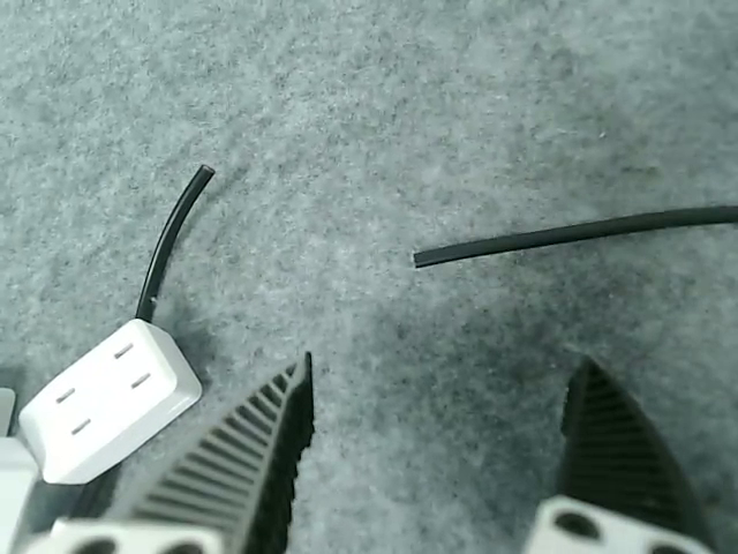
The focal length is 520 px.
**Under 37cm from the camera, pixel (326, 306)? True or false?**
true

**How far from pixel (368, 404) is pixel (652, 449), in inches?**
3in

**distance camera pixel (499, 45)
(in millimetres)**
161mm

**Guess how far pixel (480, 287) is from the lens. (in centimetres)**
14cm

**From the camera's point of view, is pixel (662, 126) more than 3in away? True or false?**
true

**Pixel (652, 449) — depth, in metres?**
0.09m

